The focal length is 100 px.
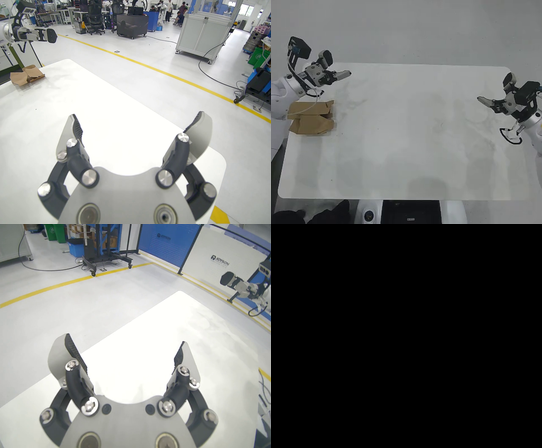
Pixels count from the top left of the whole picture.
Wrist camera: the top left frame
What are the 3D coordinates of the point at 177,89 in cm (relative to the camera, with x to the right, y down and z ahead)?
(65.6, -25.5, 157.6)

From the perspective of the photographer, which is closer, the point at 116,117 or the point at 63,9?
the point at 116,117

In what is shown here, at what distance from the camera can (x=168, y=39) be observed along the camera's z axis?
341.1cm

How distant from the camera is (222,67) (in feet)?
7.81

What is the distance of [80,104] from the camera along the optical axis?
16.44 inches

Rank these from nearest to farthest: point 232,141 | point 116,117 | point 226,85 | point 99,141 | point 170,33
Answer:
1. point 99,141
2. point 116,117
3. point 232,141
4. point 226,85
5. point 170,33

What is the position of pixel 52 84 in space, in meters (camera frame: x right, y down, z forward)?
(-0.421, -0.106, 0.492)

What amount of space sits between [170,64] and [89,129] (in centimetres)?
228.1

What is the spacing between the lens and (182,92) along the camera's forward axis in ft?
5.05

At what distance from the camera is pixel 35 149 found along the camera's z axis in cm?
28.5

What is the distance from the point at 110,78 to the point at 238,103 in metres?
2.04

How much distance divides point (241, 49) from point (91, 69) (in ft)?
18.90

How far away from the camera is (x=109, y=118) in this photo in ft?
1.24

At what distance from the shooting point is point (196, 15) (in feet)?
6.07

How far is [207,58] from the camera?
8.270 ft

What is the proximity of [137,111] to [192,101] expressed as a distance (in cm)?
128.3
